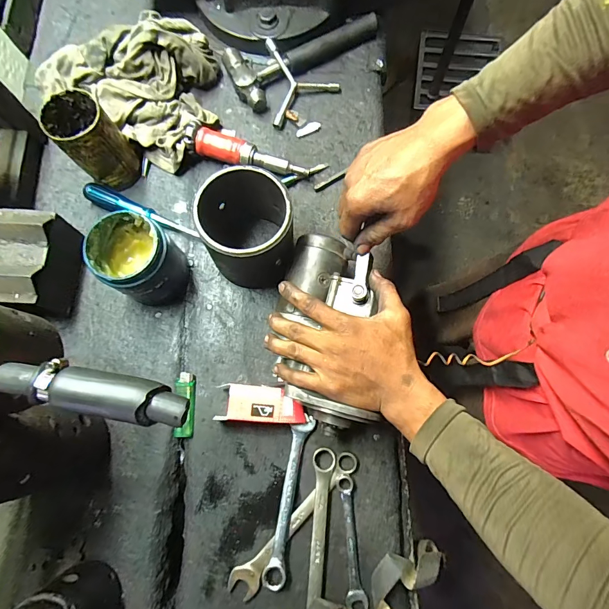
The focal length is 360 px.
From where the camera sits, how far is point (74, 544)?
0.429 meters

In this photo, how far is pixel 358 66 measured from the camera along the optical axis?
1.917 ft

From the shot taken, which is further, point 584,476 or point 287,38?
point 287,38

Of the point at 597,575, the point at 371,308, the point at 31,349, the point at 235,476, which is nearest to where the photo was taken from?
the point at 597,575

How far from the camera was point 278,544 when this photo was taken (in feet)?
1.393

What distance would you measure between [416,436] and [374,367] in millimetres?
73

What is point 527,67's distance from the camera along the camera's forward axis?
0.273 m

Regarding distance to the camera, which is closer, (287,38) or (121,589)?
(121,589)

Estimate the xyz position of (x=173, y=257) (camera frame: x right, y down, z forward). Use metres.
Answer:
(-0.168, -0.061, 0.468)

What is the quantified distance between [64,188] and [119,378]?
0.444 m

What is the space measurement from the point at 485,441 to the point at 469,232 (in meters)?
1.291

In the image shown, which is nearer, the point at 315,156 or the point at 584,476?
the point at 584,476

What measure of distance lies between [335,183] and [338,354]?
29.5cm

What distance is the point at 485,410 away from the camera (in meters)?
0.515

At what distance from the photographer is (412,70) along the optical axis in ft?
4.957

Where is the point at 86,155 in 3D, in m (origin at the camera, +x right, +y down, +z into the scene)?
(-0.279, -0.190, 0.466)

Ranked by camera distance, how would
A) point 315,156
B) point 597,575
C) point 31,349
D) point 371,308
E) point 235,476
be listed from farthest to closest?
1. point 315,156
2. point 235,476
3. point 371,308
4. point 31,349
5. point 597,575

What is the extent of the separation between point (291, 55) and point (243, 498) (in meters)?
0.635

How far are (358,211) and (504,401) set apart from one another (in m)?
0.325

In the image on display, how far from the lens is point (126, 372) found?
0.479 meters

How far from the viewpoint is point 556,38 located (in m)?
0.265

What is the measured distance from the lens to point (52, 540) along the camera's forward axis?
1.414ft

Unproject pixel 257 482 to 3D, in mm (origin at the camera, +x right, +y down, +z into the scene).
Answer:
(-58, 222, 454)
